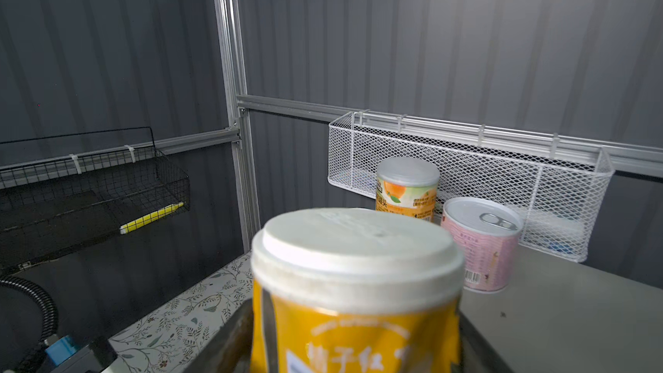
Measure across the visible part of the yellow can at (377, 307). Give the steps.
Real size ≈ 4.9 cm
Edge pixels: (253, 304), (457, 310)
Size in pixels = √((457 − 253)² + (310 − 304)²) = 204 px
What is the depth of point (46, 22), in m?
0.459
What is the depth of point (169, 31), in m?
0.613
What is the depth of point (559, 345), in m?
0.206
